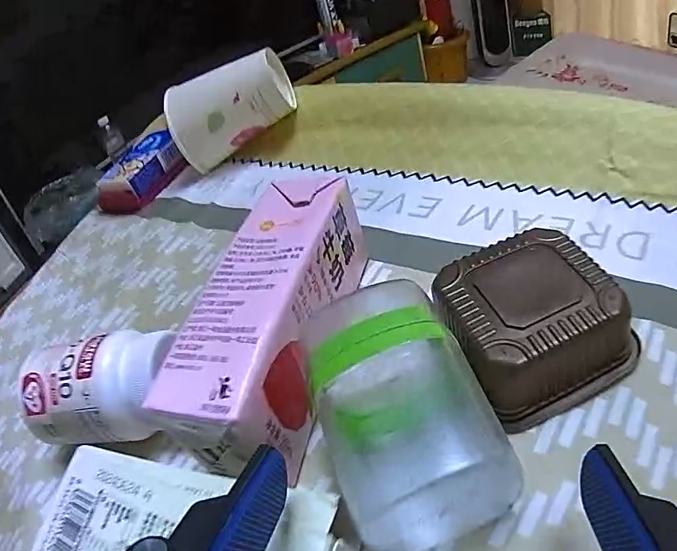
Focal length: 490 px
Operator: Am I right that the surface at [381, 541] is closer to the camera than the surface at [295, 271], or not?
Robot: yes
Operator: Going by depth from the camera, is the pink milk box at [270, 326] the nearer one relative to the surface at [87, 12]?
Robot: yes
Operator: Distance of the brown square lid-like container at [537, 326] from the lens? Report lengths in cm.
Robot: 15.2 cm
Operator: Estimate the distance from the camera to the surface at [276, 212]. Report lengths in cm.
Robot: 21.2 cm
Operator: So how far away from us is the surface at [370, 212] in this picture? Report lengths in cm.
Robot: 27.2 cm
Operator: Depth reading at the surface at [636, 284]? Report lengths in cm.
Robot: 18.3 cm
